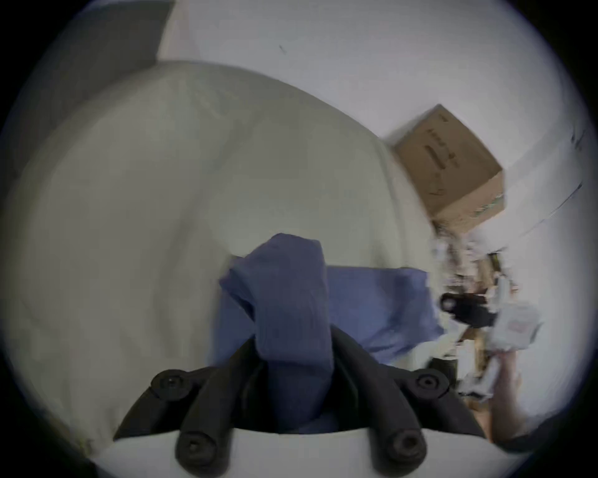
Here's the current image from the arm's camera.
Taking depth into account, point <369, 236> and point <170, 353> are 15.3in apart.
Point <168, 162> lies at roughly 7.7in from the camera.
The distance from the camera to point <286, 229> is 10.0in.
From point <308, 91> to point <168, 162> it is 33.1in.
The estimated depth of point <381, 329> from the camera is 10.3in.
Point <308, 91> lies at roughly 27.2in from the camera.
